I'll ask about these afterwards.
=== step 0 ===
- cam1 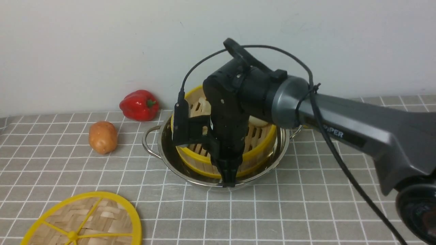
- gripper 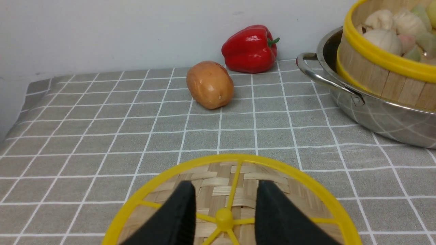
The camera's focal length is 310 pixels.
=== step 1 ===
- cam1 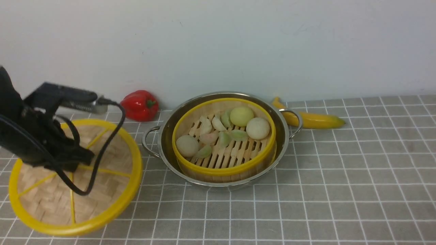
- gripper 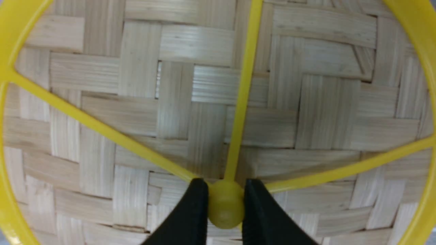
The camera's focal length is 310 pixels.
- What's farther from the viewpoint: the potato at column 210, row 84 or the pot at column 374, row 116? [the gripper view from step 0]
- The potato is the farther one.
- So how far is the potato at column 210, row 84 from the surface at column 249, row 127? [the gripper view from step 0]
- Approximately 7.3 cm.
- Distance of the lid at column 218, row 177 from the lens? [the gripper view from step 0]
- I'd say 30.0 cm.
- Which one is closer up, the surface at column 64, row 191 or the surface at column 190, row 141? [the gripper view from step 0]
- Pretty sure it's the surface at column 64, row 191.
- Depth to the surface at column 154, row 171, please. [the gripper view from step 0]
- It's roughly 32.9 cm from the lens.
